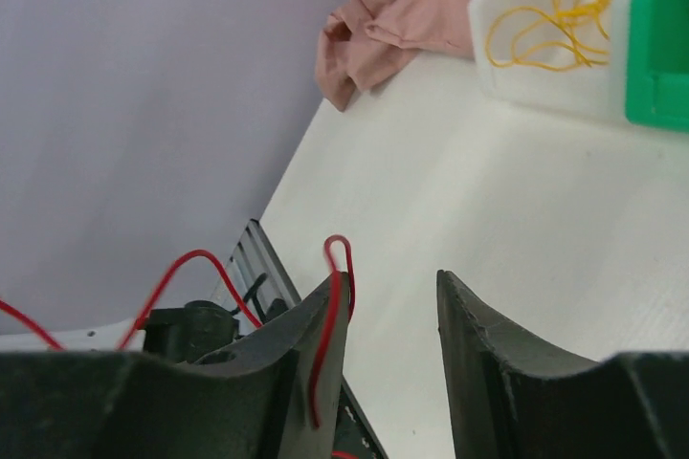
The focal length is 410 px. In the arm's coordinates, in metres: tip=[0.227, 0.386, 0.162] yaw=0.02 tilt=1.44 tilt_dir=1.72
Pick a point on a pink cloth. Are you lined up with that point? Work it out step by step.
Pink cloth: at (378, 31)
Spot straight below the gripper: (576, 344)
Offset right in the image ≈ -0.127 m
Offset up in the image ≈ 0.362 m
Image right, in the arm's axes = (cos(yaw), sin(yaw)) = (cos(0.02), sin(0.02)) = (1.000, 0.020)
Image up, in the arm's axes = (-sin(yaw), cos(yaw)) = (-0.020, 1.000)
Move = offset right × image right + offset up × image up = -0.127 × (1.000, 0.020) + 0.362 × (-0.020, 1.000) = (-0.134, 0.359) m
New position = tip + move = (0.227, 0.386) + (-0.134, 0.359) = (0.093, 0.745) m
Length of the move = √((-0.134)² + 0.359²) = 0.383 m
Lined up (within 0.02 m)? 0.383 ≥ 0.02, so no
